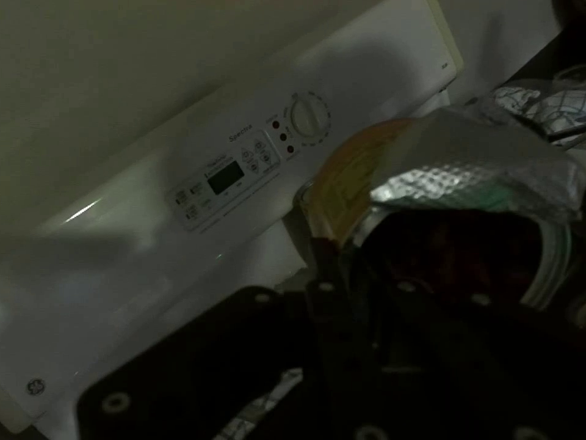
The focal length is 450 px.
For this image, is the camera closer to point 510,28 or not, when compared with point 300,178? Nope
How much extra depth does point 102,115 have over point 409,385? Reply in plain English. by 0.498 m
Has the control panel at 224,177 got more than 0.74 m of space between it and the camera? Nope
